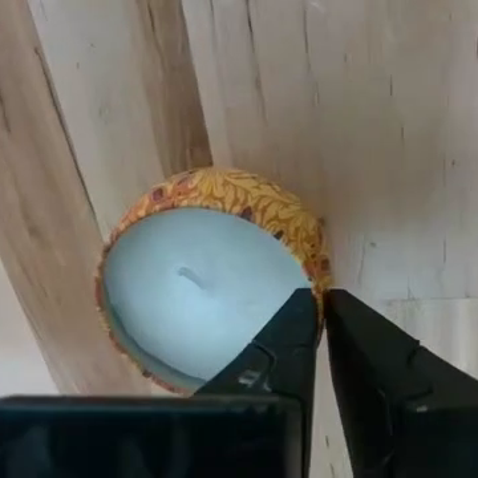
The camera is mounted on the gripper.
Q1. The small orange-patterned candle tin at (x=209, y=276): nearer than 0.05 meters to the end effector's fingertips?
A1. yes

